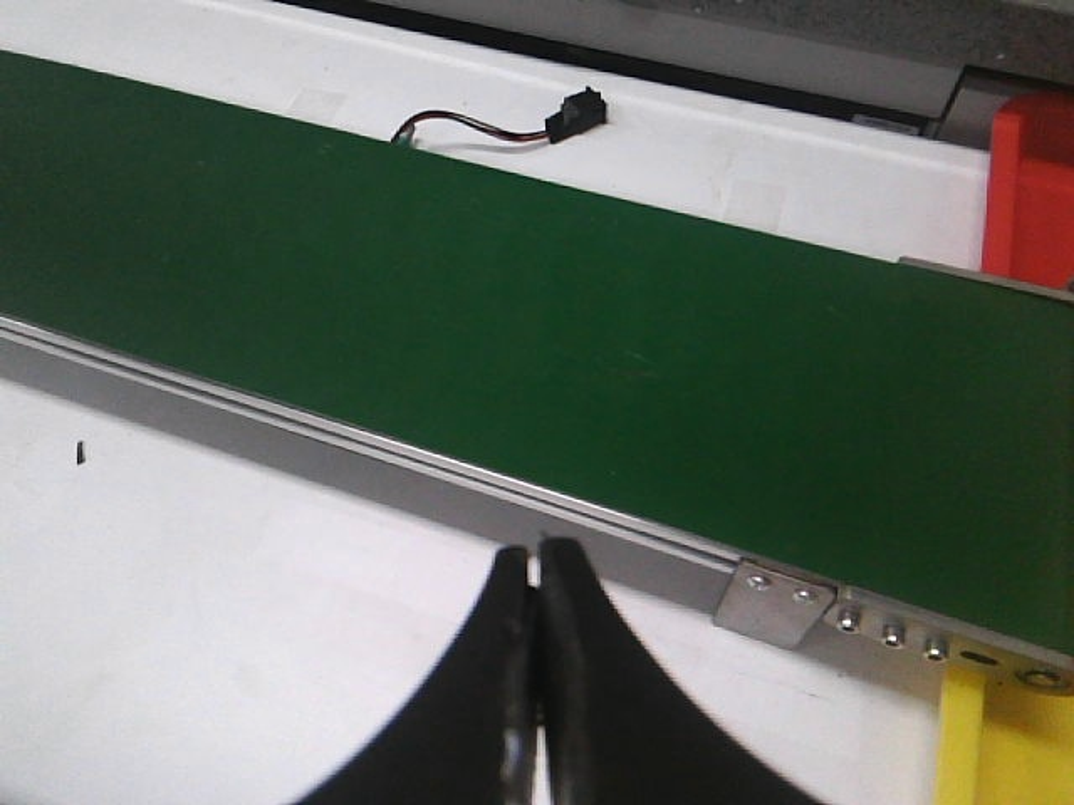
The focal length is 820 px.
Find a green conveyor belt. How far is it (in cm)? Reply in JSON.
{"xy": [848, 418], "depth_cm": 31.4}
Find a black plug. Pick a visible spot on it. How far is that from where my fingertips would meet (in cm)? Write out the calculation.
Where the fingertips would meet: at (552, 610), depth: about 11.7 cm
Black plug: at (583, 109), depth: about 49.9 cm
Ahead = object depth - fingertip depth = 49.9 - 11.7 = 38.2 cm
Right of the fingertips: about 2.8 cm
Down from the fingertips: about -19.7 cm
Total distance = sqrt(ahead^2 + right^2 + down^2) = sqrt(38.2^2 + 2.8^2 + (-19.7)^2) = 43.1 cm
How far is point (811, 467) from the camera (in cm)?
30.4
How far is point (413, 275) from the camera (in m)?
0.36
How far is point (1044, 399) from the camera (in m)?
0.32
